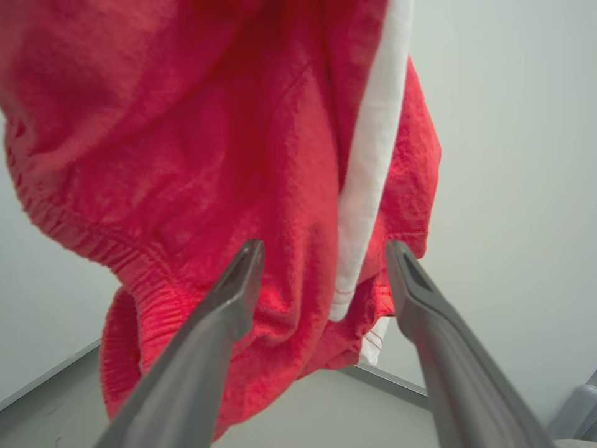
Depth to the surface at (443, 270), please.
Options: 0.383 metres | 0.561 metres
0.561 metres
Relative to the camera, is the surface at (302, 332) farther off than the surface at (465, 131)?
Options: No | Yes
No
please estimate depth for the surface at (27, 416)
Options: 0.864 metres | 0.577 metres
0.577 metres
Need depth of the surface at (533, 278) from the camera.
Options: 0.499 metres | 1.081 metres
0.499 metres
